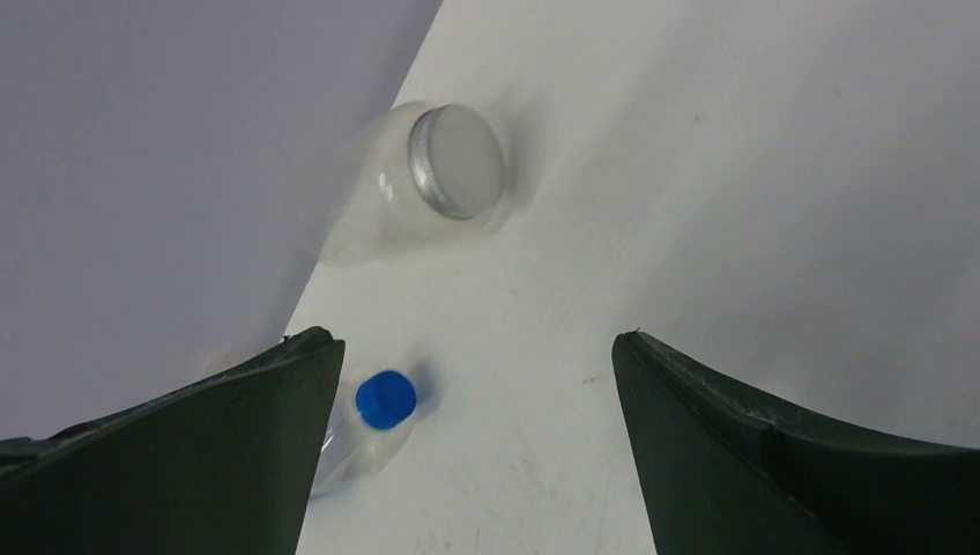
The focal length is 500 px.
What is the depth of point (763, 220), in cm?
17.9
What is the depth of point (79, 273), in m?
0.326
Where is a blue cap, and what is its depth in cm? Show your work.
Pixel: (386, 392)
Edges: (361, 415), (410, 383)
Size in pixels = √((410 − 361)² + (415 − 383)²) = 59 px
Actual size ≈ 3.1 cm
Depth = focal length × actual size ÷ size in pixels = 500 × 3.1 ÷ 59 = 26.3 cm
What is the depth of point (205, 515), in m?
0.078
